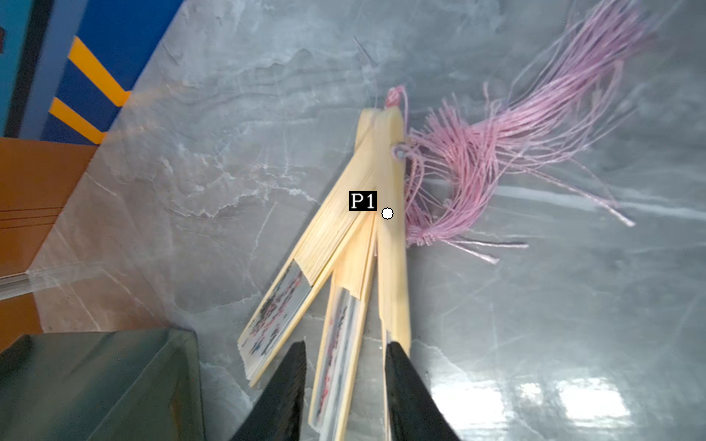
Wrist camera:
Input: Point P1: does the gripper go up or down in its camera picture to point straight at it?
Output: up
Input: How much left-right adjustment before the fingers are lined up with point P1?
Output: 2.1 cm to the right
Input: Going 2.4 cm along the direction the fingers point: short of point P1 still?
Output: yes
